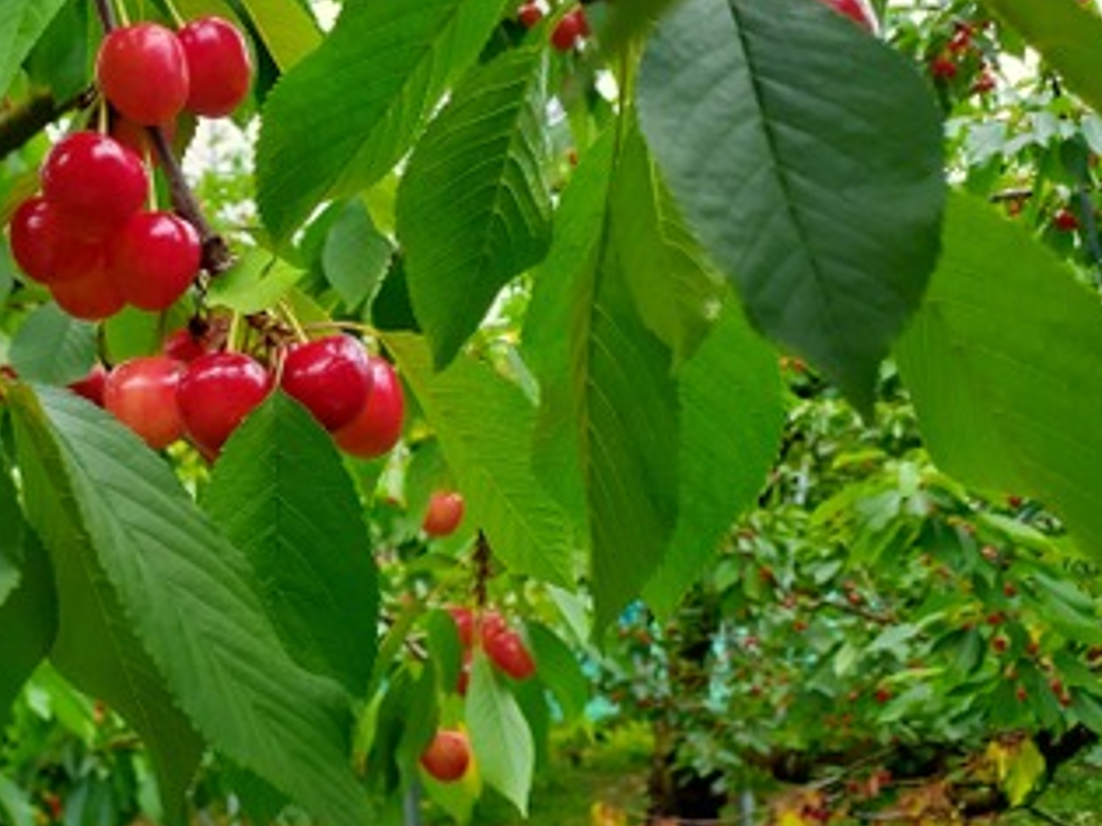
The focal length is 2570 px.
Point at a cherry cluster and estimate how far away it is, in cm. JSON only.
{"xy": [243, 383], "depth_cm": 57.8}
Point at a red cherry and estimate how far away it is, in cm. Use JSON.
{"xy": [92, 183], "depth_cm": 61.6}
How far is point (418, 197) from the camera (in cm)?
50.0
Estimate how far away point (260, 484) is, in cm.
53.7
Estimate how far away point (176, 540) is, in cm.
45.0
